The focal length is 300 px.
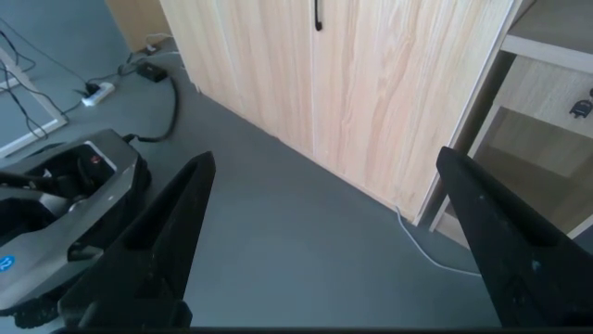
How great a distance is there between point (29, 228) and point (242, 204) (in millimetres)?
652

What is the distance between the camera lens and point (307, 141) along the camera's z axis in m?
1.10

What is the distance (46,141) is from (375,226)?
140.4 centimetres

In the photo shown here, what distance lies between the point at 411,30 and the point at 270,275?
760 mm

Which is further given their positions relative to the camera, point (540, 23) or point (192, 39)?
point (192, 39)

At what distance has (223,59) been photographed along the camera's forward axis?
113.4cm

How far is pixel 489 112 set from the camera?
66.3 cm

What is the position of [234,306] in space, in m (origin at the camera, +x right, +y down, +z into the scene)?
(-0.185, 0.393, 0.902)

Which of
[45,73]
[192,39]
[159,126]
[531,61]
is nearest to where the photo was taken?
[531,61]

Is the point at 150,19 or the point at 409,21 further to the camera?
the point at 150,19

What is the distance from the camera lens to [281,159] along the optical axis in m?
1.22

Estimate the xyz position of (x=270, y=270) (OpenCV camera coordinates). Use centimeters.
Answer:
(-8.7, 30.6, 96.1)

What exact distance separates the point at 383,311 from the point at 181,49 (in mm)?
1242

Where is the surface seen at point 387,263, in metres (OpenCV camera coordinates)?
(0.282, 0.287, 0.966)

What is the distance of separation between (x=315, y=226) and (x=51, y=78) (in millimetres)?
1602

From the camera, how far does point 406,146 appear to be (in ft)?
2.71

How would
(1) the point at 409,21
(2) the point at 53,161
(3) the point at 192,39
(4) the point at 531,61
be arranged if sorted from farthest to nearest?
(3) the point at 192,39 > (2) the point at 53,161 > (1) the point at 409,21 > (4) the point at 531,61

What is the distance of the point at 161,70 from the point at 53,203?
84.1cm

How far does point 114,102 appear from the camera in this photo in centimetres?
145.2

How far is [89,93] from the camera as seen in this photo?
1456mm

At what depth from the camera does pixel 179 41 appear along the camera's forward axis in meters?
1.26

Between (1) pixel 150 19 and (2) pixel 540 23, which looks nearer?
(2) pixel 540 23

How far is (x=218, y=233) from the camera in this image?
1037 mm
